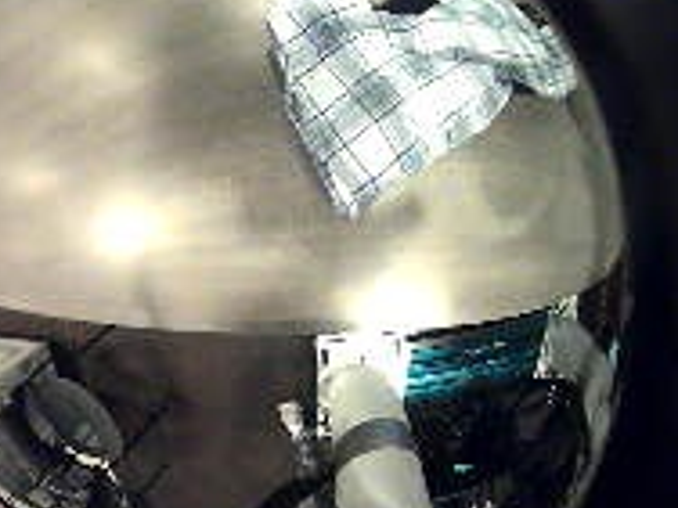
Input: Where in the image can you see the table?
Output: column 81, row 127
Input: Guess how far point column 84, row 491 is from the lens. Measure in metres. Answer in a sentence.
Output: The depth is 0.543 metres.
